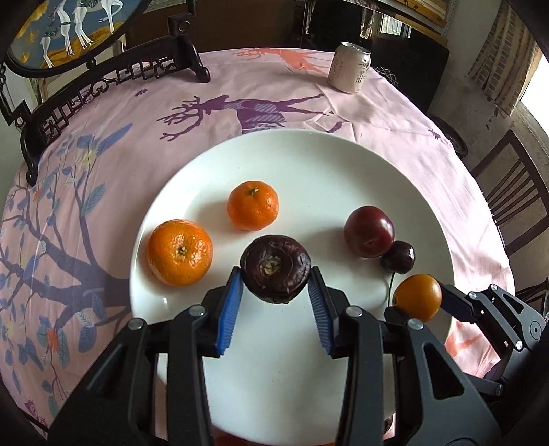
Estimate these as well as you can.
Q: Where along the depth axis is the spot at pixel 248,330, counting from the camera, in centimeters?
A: About 13.0 cm from the camera.
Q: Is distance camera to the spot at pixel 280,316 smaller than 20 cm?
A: yes
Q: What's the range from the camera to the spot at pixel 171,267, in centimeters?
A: That's 11.3 cm.
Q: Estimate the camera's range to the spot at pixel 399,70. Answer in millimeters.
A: Depth: 814 mm.
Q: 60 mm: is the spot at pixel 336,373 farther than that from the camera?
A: yes
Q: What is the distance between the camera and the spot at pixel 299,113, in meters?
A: Somewhere near 0.255 m.
